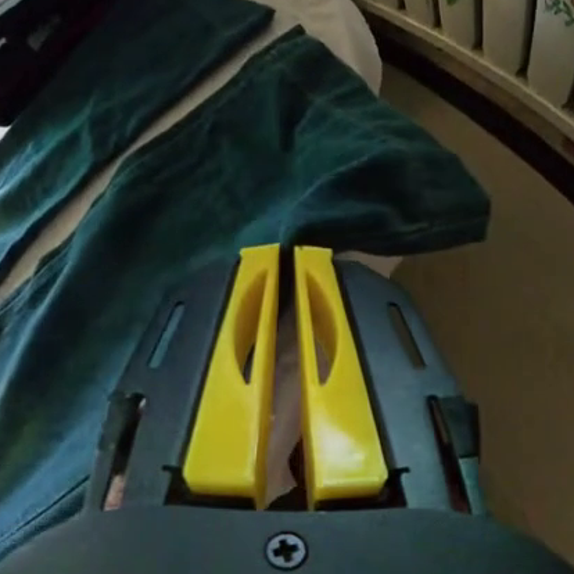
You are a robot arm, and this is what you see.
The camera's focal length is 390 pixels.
1. Tell me whether the spot at pixel [151, 211] is closer to the camera than the spot at pixel [289, 541].
(A) Yes (B) No
(B) No
2. Report the depth value at the spot at pixel [538, 474].
(A) 35 centimetres (B) 76 centimetres
(B) 76 centimetres
3. Is the camera closer to the spot at pixel [273, 50] than to the spot at pixel [43, 31]?
(A) No (B) Yes
(B) Yes
